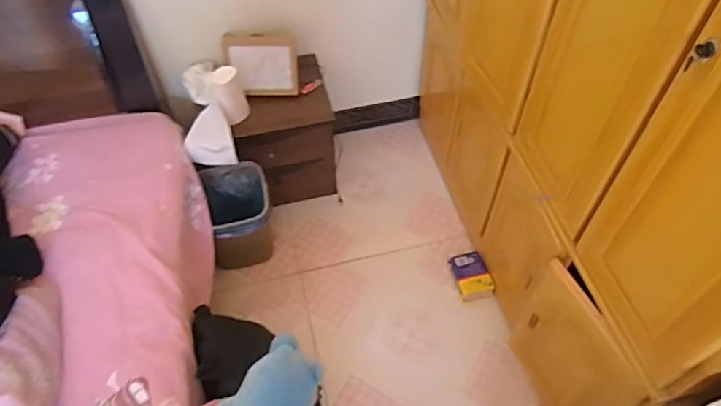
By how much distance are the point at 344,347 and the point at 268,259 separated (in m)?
0.402

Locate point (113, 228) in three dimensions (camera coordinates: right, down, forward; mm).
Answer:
(-630, 66, 1336)

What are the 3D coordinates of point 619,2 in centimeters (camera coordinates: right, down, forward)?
(41.0, -31.7, 82.9)

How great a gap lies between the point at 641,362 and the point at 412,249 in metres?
0.887

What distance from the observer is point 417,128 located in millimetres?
2059

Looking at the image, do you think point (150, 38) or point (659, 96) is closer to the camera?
point (659, 96)

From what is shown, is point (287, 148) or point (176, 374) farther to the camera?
point (287, 148)

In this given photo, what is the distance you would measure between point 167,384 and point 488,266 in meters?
0.989

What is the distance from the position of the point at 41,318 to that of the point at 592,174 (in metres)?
1.158

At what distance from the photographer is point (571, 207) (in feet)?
3.543

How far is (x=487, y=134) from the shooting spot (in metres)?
1.431

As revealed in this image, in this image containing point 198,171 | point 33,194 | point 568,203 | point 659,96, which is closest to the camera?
point 659,96

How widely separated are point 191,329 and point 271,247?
0.551 meters

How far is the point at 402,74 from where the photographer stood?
2.044 meters

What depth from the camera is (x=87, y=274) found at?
1250mm

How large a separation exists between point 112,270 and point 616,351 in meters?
1.126

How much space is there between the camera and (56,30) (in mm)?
1639

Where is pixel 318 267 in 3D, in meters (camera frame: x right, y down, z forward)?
(-0.140, 0.215, 1.741)

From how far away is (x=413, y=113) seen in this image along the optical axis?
207.2 cm

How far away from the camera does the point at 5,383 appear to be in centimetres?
101.4

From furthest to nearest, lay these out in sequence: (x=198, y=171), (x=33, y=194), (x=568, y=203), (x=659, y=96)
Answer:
(x=198, y=171) → (x=33, y=194) → (x=568, y=203) → (x=659, y=96)

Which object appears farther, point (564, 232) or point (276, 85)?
point (276, 85)

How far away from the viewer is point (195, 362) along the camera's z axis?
1.167m
